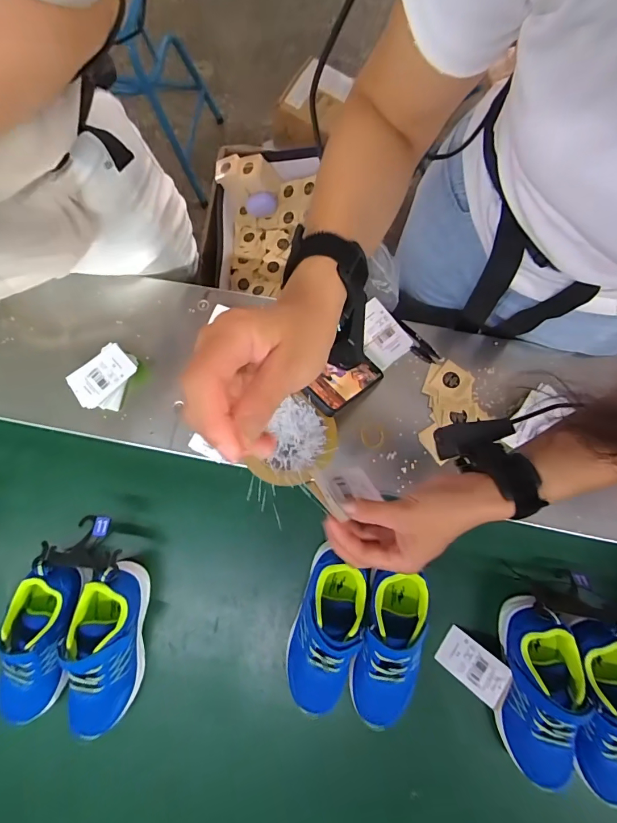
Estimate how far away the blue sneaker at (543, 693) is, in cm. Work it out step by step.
Edge pixels: (547, 608), (540, 787)
Real size across the view: about 21.3 cm
Apparent size = sqrt((547 - 540)^2 + (787 - 608)^2) = 179 px
Focal length: about 400 px
Depth = focal length * real size / apparent size = 400 * 21.3 / 179 = 47.6 cm
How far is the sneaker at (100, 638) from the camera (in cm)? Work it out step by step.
Edge pixels: (110, 565), (97, 738)
Real size across the view: about 21.2 cm
Apparent size = sqrt((110 - 97)^2 + (738 - 565)^2) = 173 px
Depth = focal length * real size / apparent size = 400 * 21.2 / 173 = 49.0 cm
